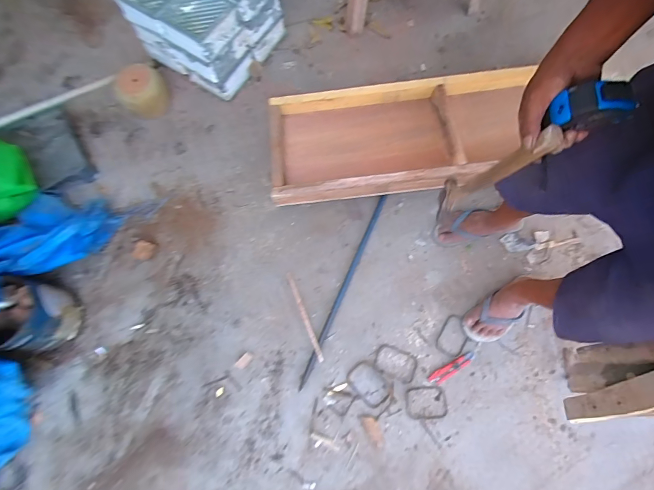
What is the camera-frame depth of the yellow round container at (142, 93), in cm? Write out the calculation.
Edges: (113, 89), (168, 90)
Physical size parallel to the image plane: about 19.6 cm
Apparent size = sqrt((168 - 113)^2 + (90 - 89)^2) = 55 px
Focal length: about 360 px
Depth = focal length * physical size / apparent size = 360 * 19.6 / 55 = 128.3 cm
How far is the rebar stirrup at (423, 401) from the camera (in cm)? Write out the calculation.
Edges: (405, 402), (447, 403)
Physical size parallel to the image plane: about 12.0 cm
Apparent size = sqrt((447 - 405)^2 + (403 - 402)^2) = 42 px
Depth = focal length * physical size / apparent size = 360 * 12.0 / 42 = 102.9 cm
